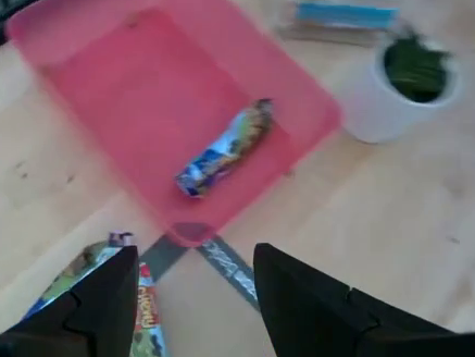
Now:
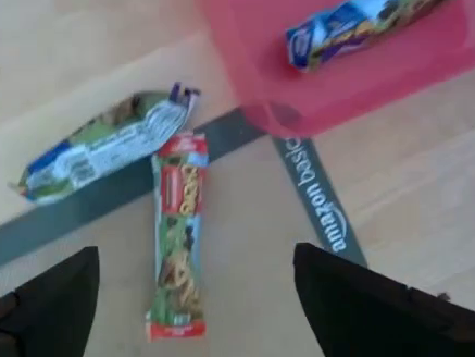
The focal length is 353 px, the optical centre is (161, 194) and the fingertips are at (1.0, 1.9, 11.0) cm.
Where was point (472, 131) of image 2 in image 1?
[330, 200]
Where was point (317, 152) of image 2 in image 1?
[232, 247]
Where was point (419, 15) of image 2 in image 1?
[257, 143]
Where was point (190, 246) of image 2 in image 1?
[159, 352]
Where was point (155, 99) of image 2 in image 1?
[100, 248]
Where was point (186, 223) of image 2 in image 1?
[150, 333]
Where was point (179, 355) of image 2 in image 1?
out of view
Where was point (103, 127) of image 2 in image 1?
[67, 280]
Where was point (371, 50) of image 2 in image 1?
[239, 169]
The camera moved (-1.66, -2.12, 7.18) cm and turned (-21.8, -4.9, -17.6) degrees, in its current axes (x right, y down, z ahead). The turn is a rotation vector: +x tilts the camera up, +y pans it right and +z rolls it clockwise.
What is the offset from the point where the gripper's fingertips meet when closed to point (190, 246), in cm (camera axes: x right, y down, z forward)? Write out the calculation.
In image 1: (159, 352)
Lens distortion: small
Without the rotation = (159, 352) rotated by (21.8, 4.9, 17.6) degrees = (164, 207)
Parallax in y = 207 − 246 = -39 px
Pixels from centre = 207 − 194 = 13 px
Depth = (focal length × move down − pixels from centre × move ahead) / parallax = (353 × (-2.12) − 13 × 7.18) / (-39) = (-748.36 − 93.34) / (-39) = -841.7 / (-39) = 21.6 cm
Right of the camera = (x − centre x) × depth / focal length = (190 − 161) × 21.6 / 353 = 1.8 cm
Down from the camera = (y − centre y) × depth / focal length = (246 − 194) × 21.6 / 353 = 3.2 cm
From the fingertips = (right, down, depth) − fingertips = (1.8, 3.2, 21.6) − (1.0, 1.9, 11.0) = (0.8, 1.3, 10.6) cm
Would closing now pinch that exact spot? no
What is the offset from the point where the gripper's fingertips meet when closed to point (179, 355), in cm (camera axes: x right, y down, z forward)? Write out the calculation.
In image 1: out of view, so can't triangulate
Depth ≈ 25.3 cm
Right of the camera = (x − centre x) × depth / focal length = (179 − 161) × 25.3 / 353 = 1.3 cm
Down from the camera = (y − centre y) × depth / focal length = (355 − 194) × 25.3 / 353 = 11.5 cm
From the fingertips = (right, down, depth) − fingertips = (1.3, 11.5, 25.3) − (1.0, 1.9, 11.0) = (0.3, 9.6, 14.3) cm
Would closing now pinch that exact spot? no
